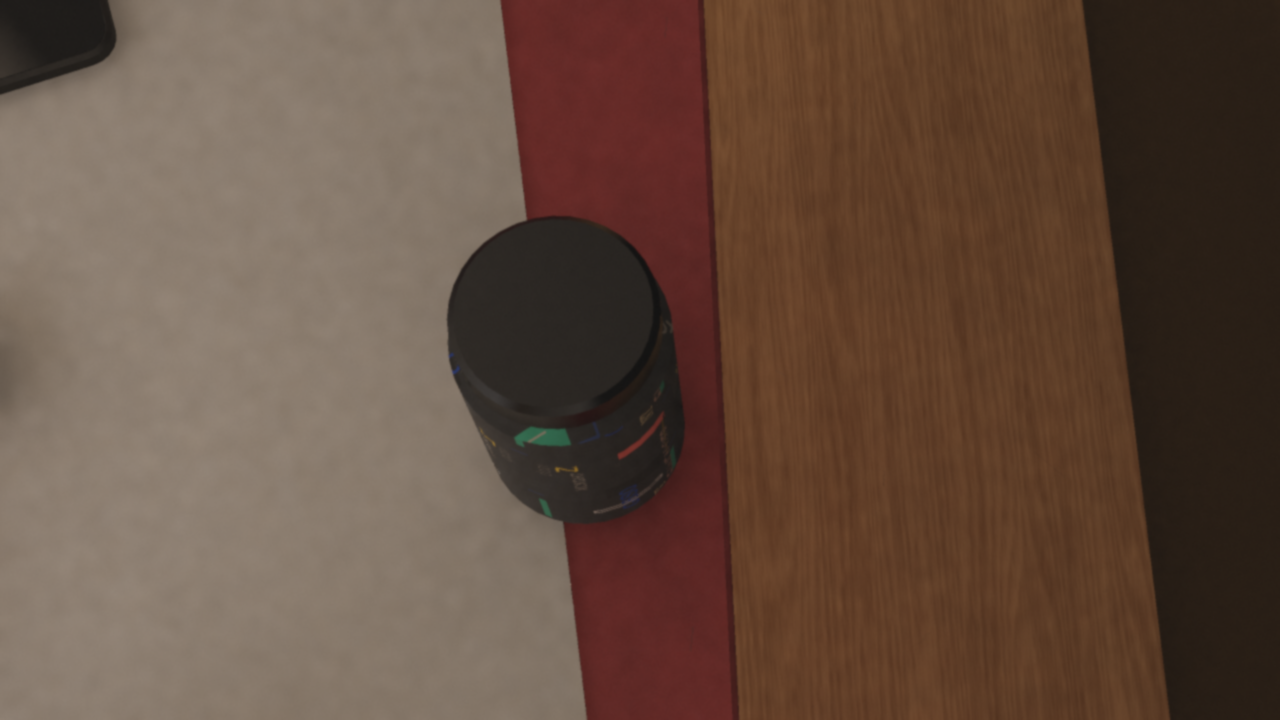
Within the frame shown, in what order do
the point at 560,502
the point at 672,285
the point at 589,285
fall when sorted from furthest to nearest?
the point at 672,285, the point at 560,502, the point at 589,285

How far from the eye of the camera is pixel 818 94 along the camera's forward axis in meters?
1.433

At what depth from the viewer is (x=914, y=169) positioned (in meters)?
1.408

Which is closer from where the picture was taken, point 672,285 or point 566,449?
point 566,449

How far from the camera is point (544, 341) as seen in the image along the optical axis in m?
0.528

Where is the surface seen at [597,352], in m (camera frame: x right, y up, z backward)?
(-0.011, 0.002, -0.526)

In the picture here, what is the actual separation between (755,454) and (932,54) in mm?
330

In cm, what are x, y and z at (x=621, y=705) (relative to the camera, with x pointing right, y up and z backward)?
(-0.6, -10.6, -60.6)

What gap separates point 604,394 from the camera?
1.715 ft

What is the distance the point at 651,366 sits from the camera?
21.04 inches

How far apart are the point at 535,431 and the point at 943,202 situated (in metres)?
0.904

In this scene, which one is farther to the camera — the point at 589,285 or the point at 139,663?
the point at 139,663

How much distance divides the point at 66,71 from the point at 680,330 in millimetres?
235

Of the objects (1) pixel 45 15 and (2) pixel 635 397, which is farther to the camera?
(1) pixel 45 15

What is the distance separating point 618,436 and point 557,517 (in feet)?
0.255

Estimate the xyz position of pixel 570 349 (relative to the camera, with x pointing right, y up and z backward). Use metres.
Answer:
(-0.019, 0.003, -0.527)

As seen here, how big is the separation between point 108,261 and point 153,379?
46 millimetres

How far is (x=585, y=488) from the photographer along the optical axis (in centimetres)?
58.1

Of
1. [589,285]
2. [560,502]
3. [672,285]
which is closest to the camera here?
[589,285]

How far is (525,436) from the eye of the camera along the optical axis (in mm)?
540

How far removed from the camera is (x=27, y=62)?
0.683m

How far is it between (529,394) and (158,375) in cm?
18.1

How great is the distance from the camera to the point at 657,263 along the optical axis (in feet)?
2.147
